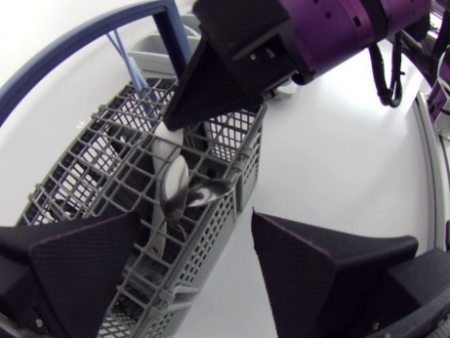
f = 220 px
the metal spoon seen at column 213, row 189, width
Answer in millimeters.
15 millimeters
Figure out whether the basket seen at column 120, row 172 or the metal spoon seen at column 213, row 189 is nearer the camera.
The metal spoon
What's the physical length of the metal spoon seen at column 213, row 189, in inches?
1.1 inches
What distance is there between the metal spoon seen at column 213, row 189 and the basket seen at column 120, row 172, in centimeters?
7.0 centimeters
